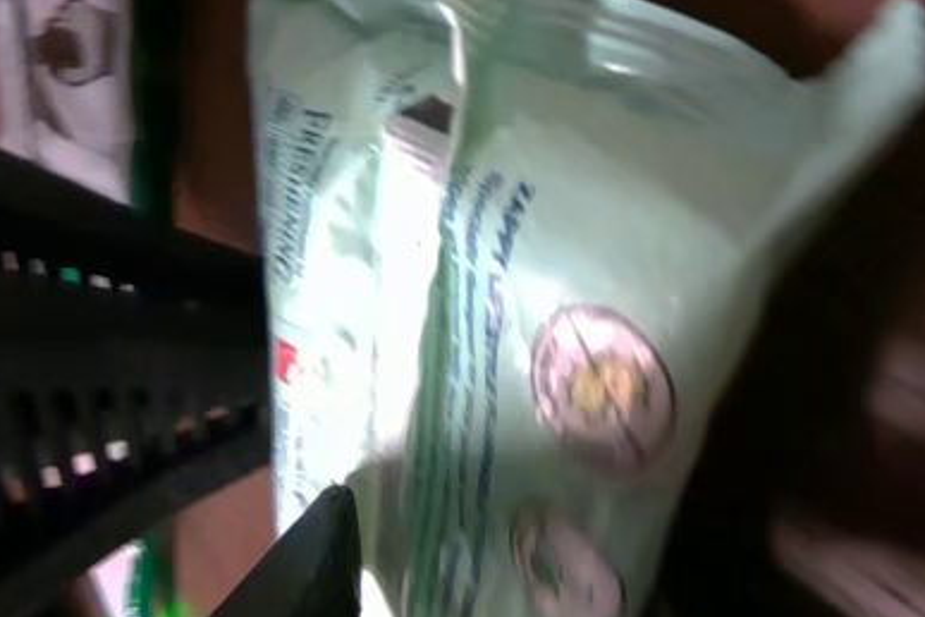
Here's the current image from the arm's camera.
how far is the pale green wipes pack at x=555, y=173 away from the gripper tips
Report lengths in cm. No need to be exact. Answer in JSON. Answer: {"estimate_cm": 5}
